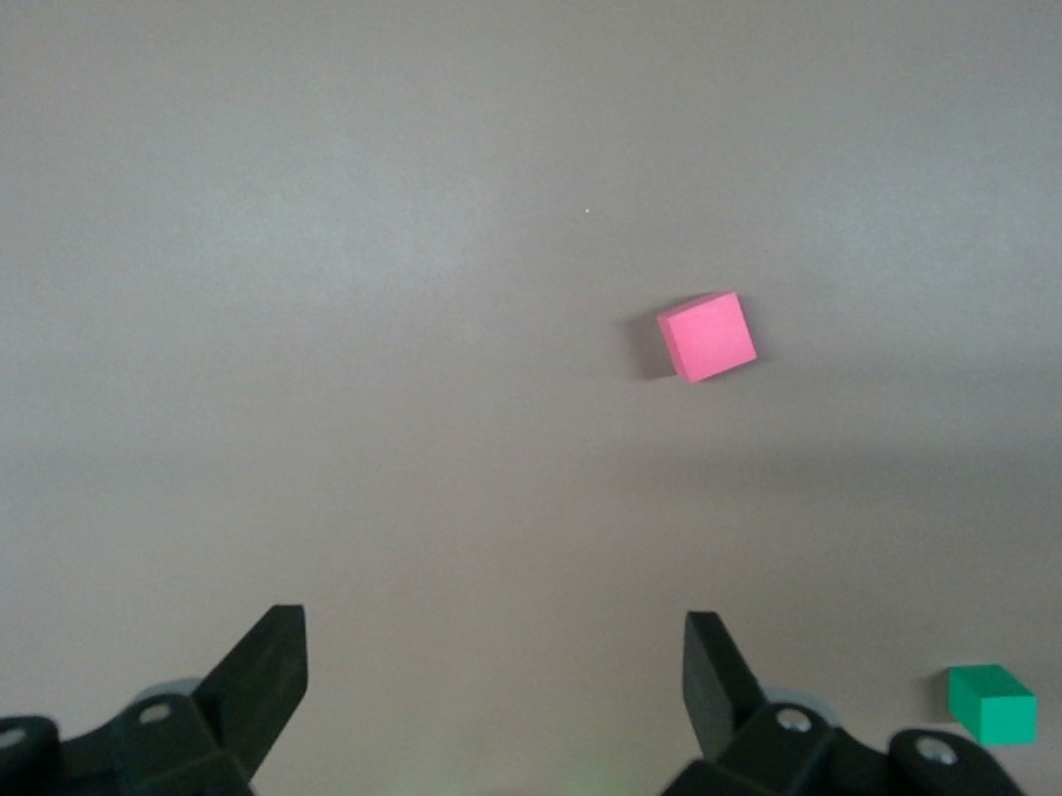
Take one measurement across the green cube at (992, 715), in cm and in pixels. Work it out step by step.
Physical size ≈ 7.1 cm
Edges: (992, 665), (992, 743)
Apparent size = 743 − 665 = 78 px
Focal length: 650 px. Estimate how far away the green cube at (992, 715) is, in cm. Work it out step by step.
Depth = focal length × physical size / apparent size = 650 × 7.1 / 78 = 59.2 cm
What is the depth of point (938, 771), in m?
0.092
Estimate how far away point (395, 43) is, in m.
0.558
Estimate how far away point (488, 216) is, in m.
0.581
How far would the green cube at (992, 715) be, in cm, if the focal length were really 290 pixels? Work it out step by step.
Depth = focal length × physical size / apparent size = 290 × 7.1 / 78 = 26.4 cm
